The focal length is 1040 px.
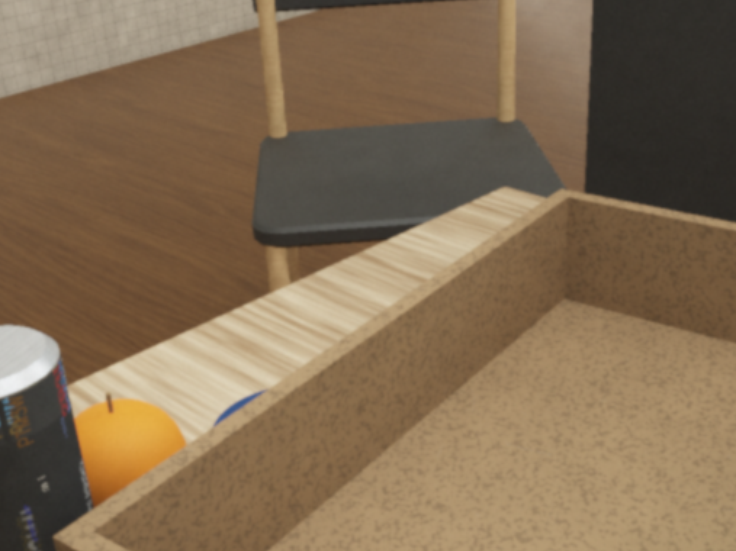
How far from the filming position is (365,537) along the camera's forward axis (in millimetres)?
480

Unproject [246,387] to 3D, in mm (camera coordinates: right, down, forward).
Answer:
(-72, 66, 610)

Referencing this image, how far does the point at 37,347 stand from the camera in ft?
1.28

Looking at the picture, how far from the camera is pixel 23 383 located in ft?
1.22

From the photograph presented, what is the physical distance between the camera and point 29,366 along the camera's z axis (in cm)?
37.7

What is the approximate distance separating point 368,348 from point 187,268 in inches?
75.11

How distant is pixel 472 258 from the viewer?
0.58 m

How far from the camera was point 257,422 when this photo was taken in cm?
44.8

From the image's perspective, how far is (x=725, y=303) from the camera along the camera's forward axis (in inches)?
24.17

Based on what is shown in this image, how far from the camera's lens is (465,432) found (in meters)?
0.55

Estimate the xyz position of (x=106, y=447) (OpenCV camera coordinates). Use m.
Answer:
(-0.118, 0.078, 0.471)

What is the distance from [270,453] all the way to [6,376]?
0.429 feet

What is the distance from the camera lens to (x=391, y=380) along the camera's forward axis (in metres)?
0.53

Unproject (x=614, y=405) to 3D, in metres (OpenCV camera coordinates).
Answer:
(0.135, 0.071, 0.567)
